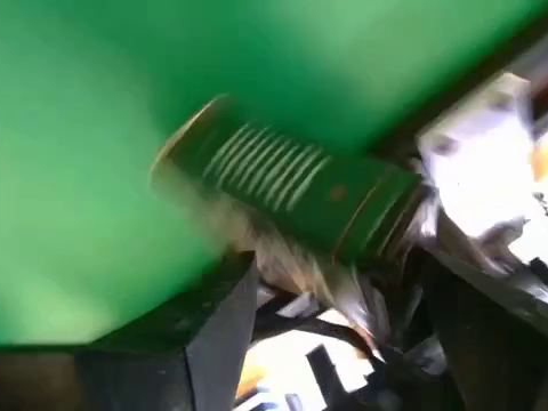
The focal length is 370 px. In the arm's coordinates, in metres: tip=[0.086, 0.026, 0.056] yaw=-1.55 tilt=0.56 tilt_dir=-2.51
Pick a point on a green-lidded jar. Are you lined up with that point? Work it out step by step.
Green-lidded jar: pixel (288, 187)
Spot straight below the gripper: (273, 123)
Offset right in the image: about -0.010 m (as if seen from straight overhead; perspective puts the point's pixel right of the landing spot)
Offset up in the image: about 0.014 m (as if seen from straight overhead; perspective puts the point's pixel below the landing spot)
Image right, in the arm's axes = (cos(yaw), sin(yaw)) = (cos(-1.55), sin(-1.55)) = (0.021, -1.000)
Image up, in the arm's axes = (-sin(yaw), cos(yaw)) = (1.000, 0.021)
Move = offset right * image right + offset up * image up = -0.010 * (0.021, -1.000) + 0.014 * (1.000, 0.021) = (0.014, 0.010) m
Target = tip + move = (0.086, 0.026) + (0.014, 0.010) = (0.100, 0.036) m
Distance to move = sqrt(0.014^2 + 0.010^2) = 0.017 m
Lined up (within 0.02 m)? 0.017 < 0.02, so yes
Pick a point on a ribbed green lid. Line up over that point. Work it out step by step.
Ribbed green lid: pixel (255, 171)
Spot straight below the gripper: (273, 123)
Offset right in the image: about -0.017 m
Offset up in the image: about 0.012 m (as if seen from straight overhead; perspective puts the point's pixel below the landing spot)
Image right, in the arm's axes = (cos(yaw), sin(yaw)) = (cos(-1.55), sin(-1.55)) = (0.021, -1.000)
Image up, in the arm's axes = (-sin(yaw), cos(yaw)) = (1.000, 0.021)
Move = offset right * image right + offset up * image up = -0.017 * (0.021, -1.000) + 0.012 * (1.000, 0.021) = (0.012, 0.017) m
Target = tip + move = (0.086, 0.026) + (0.012, 0.017) = (0.098, 0.043) m
Distance to move = sqrt(0.012^2 + 0.017^2) = 0.021 m
Already lined up (within 0.02 m)? 0.021 >= 0.02, so no
